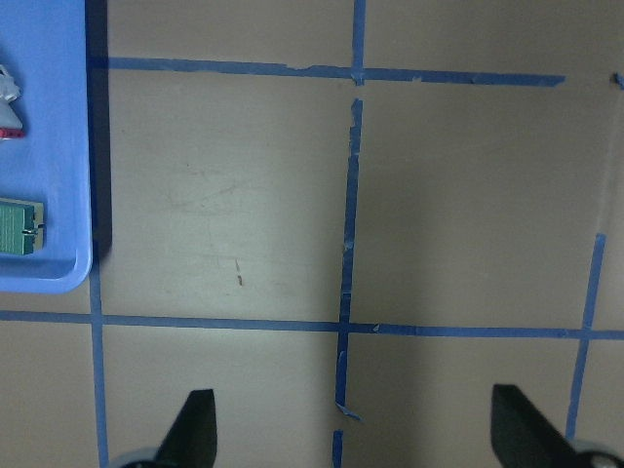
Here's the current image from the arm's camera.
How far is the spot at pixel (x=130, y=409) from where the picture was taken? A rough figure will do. About 46 cm.
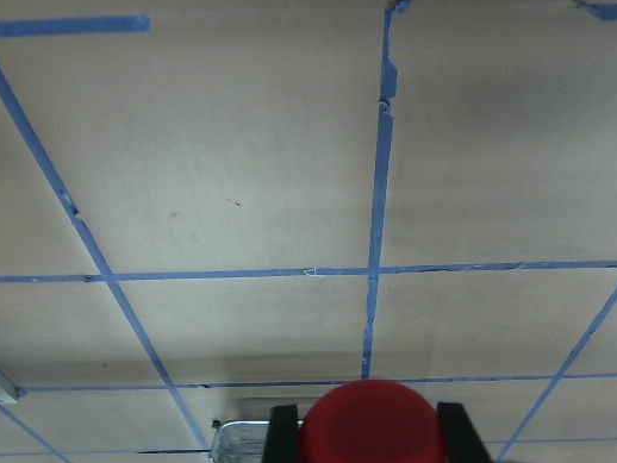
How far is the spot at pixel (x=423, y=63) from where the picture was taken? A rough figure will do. About 33 cm.
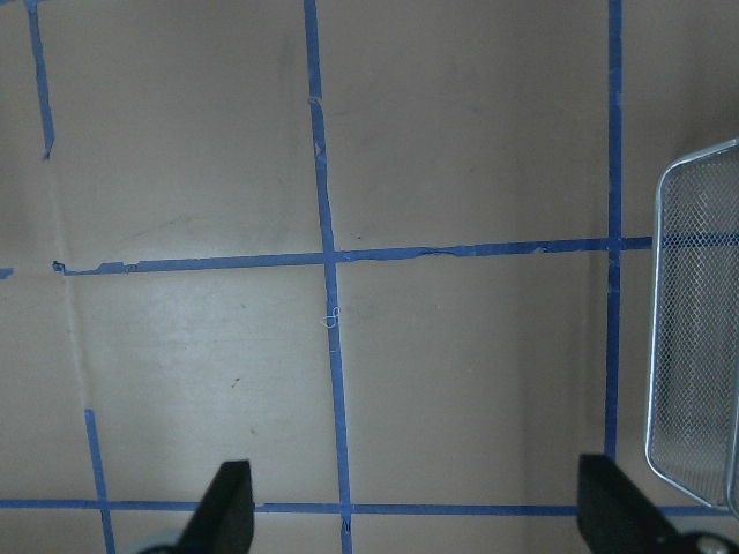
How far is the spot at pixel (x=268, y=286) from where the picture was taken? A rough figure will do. About 48 cm.
